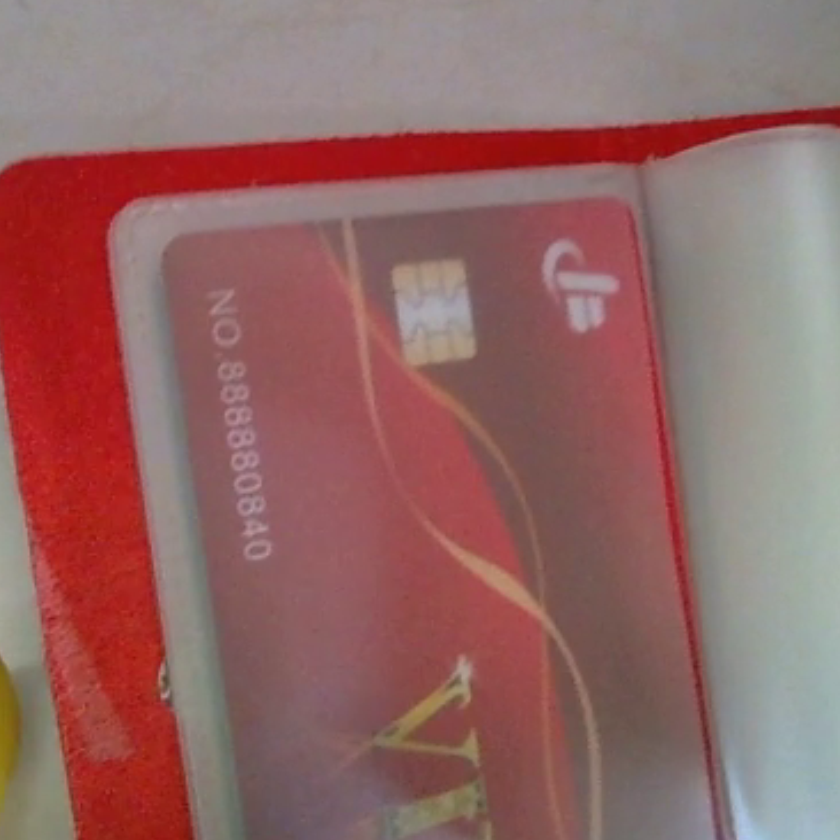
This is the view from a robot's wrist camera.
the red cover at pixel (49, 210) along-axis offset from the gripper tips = 2.2 cm.
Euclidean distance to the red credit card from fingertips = 1.1 cm.
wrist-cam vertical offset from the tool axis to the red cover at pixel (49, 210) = 4.4 cm up.
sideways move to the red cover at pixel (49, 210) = 4.4 cm left.
